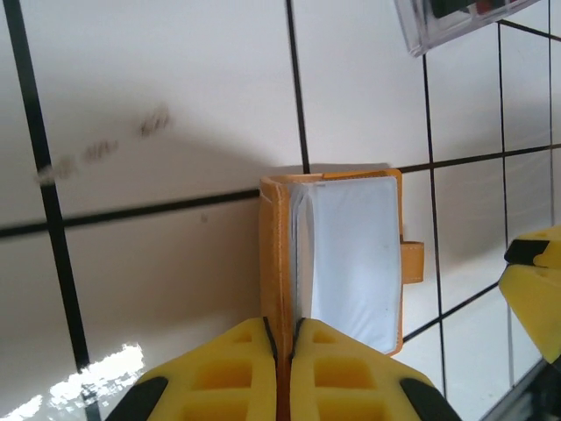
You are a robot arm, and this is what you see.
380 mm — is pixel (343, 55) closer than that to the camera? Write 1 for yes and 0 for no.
1
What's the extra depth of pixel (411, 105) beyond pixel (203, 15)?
73 mm
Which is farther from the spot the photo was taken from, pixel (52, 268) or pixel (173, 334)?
pixel (173, 334)
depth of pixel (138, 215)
118 mm
